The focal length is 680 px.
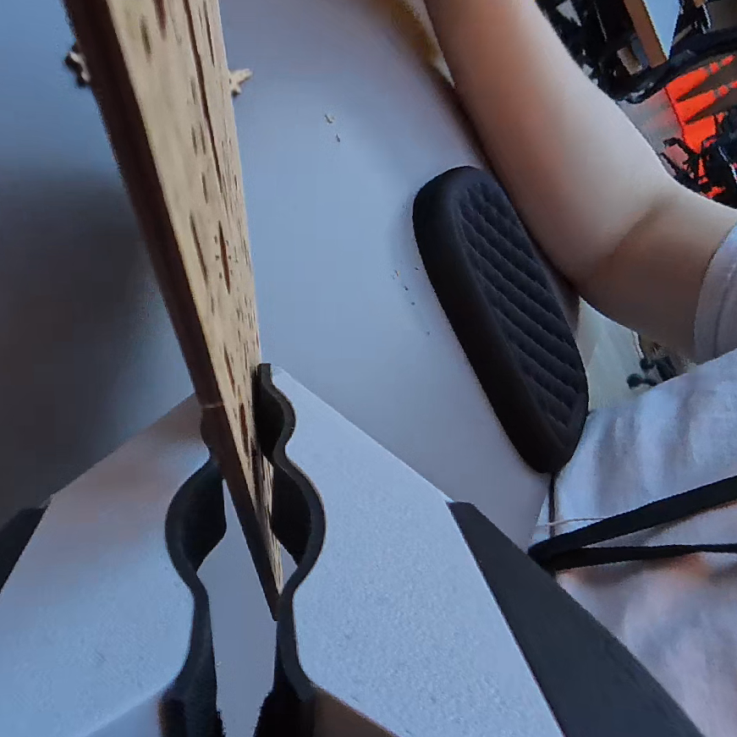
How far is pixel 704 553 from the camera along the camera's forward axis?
339 millimetres

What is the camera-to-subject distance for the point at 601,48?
3.088m

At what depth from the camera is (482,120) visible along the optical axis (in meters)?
0.522

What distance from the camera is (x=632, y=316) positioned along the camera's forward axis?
1.851ft

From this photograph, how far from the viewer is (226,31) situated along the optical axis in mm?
296
